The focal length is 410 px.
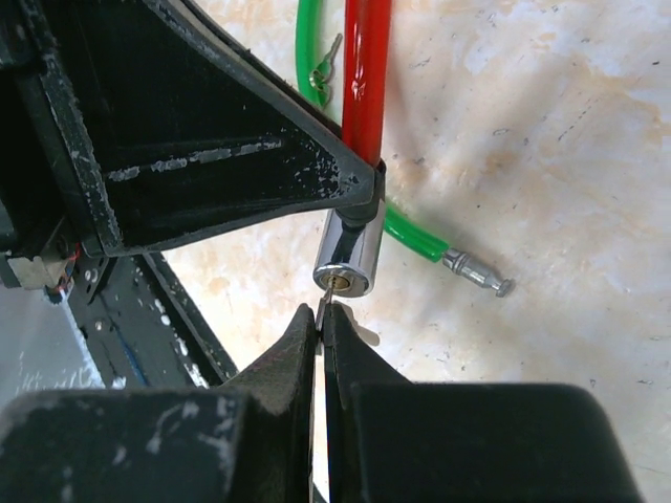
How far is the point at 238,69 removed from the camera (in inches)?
3.98

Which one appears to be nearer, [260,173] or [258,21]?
[260,173]

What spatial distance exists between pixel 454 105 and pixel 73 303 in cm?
42.7

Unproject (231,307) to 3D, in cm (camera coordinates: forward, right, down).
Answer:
(29.9, -7.6, 3.8)

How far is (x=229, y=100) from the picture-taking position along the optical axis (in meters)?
0.108

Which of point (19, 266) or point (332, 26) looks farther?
point (332, 26)

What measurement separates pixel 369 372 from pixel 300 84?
0.219 m

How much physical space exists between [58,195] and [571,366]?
194 millimetres

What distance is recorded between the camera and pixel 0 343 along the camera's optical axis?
55.7 cm

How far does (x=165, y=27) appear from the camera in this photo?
0.094 meters

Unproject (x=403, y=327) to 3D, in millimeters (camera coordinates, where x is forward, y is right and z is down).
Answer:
(220, 36, 39)

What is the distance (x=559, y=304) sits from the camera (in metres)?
0.177

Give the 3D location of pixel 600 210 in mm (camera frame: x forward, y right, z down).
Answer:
(170, 111, -19)

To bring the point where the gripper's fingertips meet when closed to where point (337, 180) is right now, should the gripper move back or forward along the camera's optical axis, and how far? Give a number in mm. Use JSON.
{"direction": "back", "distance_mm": 19}

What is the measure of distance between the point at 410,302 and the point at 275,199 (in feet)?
0.376

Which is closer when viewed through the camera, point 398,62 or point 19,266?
point 19,266

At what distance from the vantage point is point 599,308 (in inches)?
6.63

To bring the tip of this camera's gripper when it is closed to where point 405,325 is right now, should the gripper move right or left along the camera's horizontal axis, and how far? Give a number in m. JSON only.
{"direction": "right", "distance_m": 0.041}

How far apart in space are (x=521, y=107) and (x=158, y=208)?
166 millimetres

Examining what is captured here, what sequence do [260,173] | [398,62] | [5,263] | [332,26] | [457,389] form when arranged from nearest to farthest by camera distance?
[457,389] → [5,263] → [260,173] → [398,62] → [332,26]

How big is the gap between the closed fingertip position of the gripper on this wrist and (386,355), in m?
0.088

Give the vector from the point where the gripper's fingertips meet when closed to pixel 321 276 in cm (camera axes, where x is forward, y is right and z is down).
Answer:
(1.3, -0.2, -1.2)

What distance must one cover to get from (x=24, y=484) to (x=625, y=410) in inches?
7.71

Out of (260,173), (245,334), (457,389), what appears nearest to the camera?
(457,389)

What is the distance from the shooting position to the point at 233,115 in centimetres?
11.1

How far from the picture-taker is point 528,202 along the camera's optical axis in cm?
18.7

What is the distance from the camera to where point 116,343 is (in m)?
0.379
